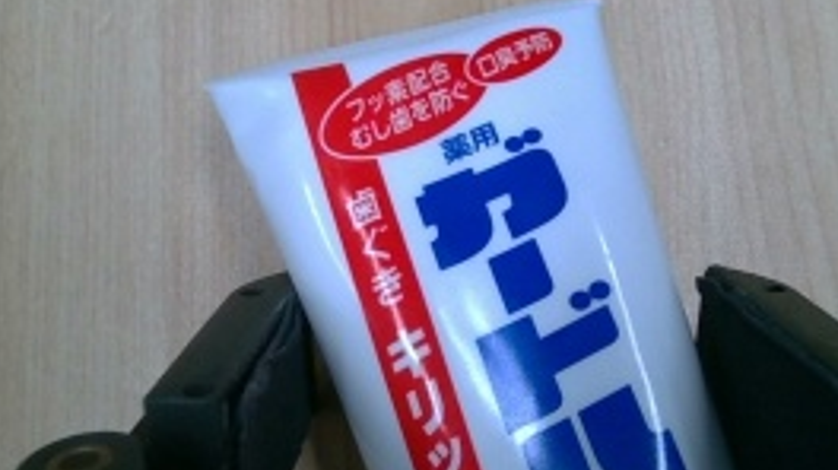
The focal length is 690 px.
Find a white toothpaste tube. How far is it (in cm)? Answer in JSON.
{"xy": [433, 141], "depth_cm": 9.0}
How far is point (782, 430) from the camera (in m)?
0.074
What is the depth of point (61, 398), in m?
0.105
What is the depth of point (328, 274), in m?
0.078
